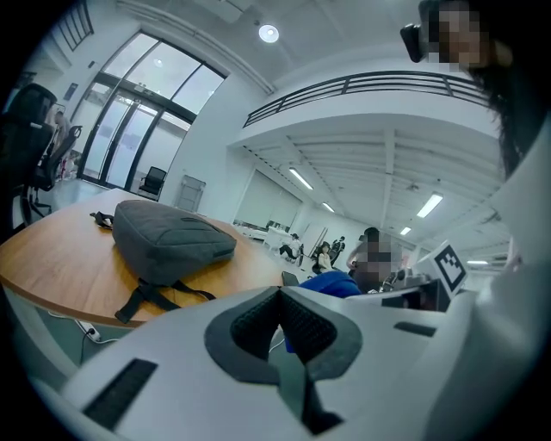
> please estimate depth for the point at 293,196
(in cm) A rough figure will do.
~604 centimetres
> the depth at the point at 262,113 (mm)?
~3012 millimetres
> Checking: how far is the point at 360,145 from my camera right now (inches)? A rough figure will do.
~71 inches
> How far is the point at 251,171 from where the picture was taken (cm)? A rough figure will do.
~425 centimetres
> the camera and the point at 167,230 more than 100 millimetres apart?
yes
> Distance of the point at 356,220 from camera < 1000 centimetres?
yes
